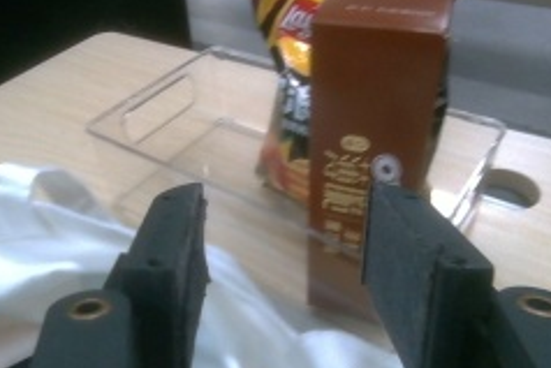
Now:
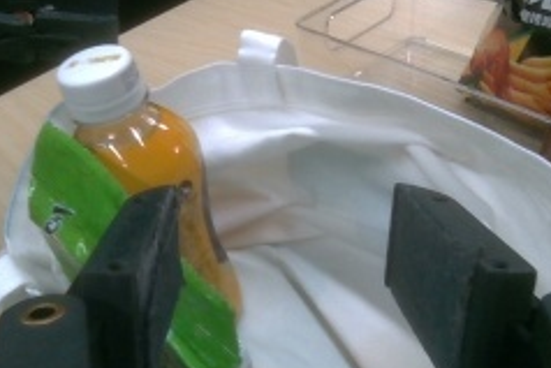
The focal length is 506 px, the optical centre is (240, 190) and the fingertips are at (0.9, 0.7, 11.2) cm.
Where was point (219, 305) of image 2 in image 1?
out of view
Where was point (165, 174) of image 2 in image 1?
out of view
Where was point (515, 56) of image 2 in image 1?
[285, 157]
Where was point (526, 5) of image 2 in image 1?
[283, 114]
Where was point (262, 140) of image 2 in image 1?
[26, 279]
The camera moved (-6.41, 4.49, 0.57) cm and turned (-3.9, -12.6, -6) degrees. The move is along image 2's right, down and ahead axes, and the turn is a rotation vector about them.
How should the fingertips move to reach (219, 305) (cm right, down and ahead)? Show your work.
Same point in image 1: out of view, so can't triangulate
Estimated depth ≈ 11.7 cm
Right of the camera = (x − centre x) × depth / focal length = (219 − 240) × 11.7 / 506 = -0.5 cm
Down from the camera = (y − centre y) × depth / focal length = (305 − 190) × 11.7 / 506 = 2.7 cm
From the fingertips = (right, down, depth) − fingertips = (-0.5, 2.7, 11.7) − (0.9, 0.7, 11.2) = (-1.4, 2.0, 0.5) cm
Between the fingers? no
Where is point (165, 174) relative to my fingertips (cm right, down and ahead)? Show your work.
Same point in image 1: out of view, so can't triangulate
Estimated depth ≈ 19.9 cm
Right of the camera = (x − centre x) × depth / focal length = (165 − 240) × 19.9 / 506 = -2.9 cm
Down from the camera = (y − centre y) × depth / focal length = (174 − 190) × 19.9 / 506 = -0.6 cm
From the fingertips = (right, down, depth) − fingertips = (-2.9, -0.6, 19.9) − (0.9, 0.7, 11.2) = (-3.8, -1.3, 8.7) cm
Between the fingers? no
